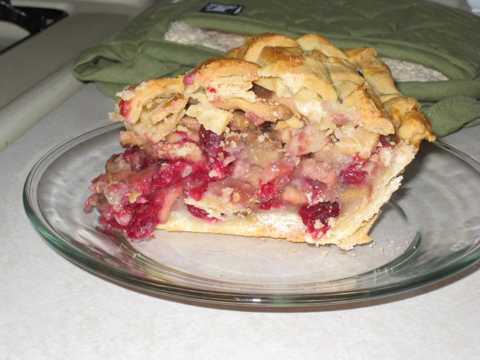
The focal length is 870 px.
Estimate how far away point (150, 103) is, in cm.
32.6
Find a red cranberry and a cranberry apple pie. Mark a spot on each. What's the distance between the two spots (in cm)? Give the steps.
Red cranberry: pixel (319, 215), depth ≈ 33.3 cm
Cranberry apple pie: pixel (263, 146), depth ≈ 32.9 cm
Offset across the image ≈ 3.4 cm
Depth offset = 33.3 − 32.9 = 0.4 cm
Distance = √(offset across the image² + depth offset²) = √(3.4² + 0.4²) = 3.4 cm
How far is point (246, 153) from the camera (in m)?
0.331
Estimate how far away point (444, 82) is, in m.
0.416
